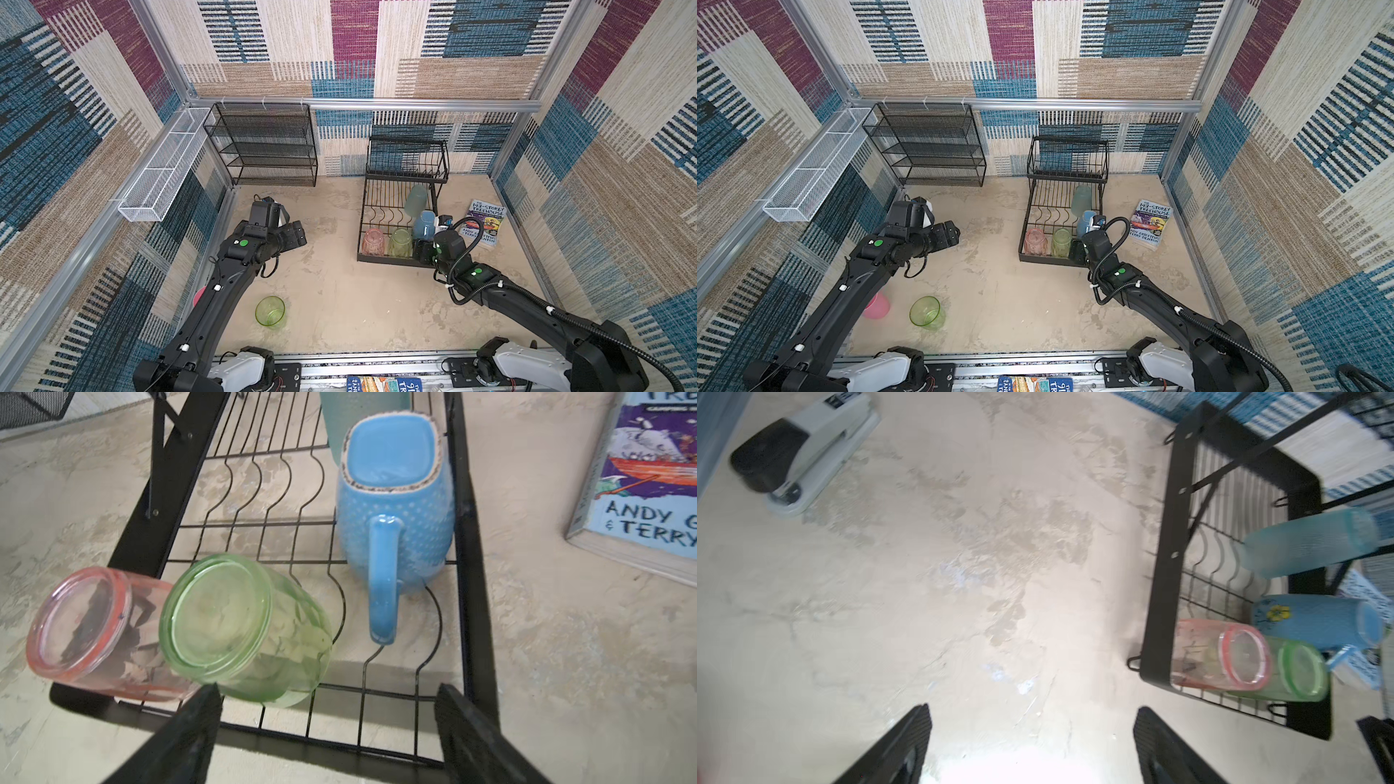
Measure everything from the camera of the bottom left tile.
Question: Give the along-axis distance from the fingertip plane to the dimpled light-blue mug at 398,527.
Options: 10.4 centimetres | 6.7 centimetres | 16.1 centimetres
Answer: 6.7 centimetres

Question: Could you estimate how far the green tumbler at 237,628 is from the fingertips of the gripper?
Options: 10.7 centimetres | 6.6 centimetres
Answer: 6.6 centimetres

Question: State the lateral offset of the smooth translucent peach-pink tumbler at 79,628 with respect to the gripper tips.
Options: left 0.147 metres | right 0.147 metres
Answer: left 0.147 metres

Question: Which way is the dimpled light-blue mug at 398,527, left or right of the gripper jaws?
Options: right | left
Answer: right

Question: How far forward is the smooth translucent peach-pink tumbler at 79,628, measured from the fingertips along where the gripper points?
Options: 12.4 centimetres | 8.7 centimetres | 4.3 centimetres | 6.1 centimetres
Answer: 6.1 centimetres

